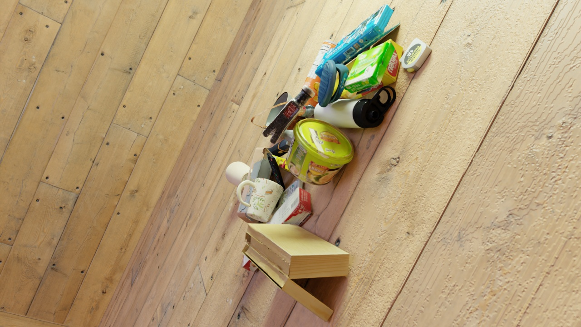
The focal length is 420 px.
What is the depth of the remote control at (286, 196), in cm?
111.1
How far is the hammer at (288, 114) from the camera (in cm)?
100.0
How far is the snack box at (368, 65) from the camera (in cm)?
98.8
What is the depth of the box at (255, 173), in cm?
120.8
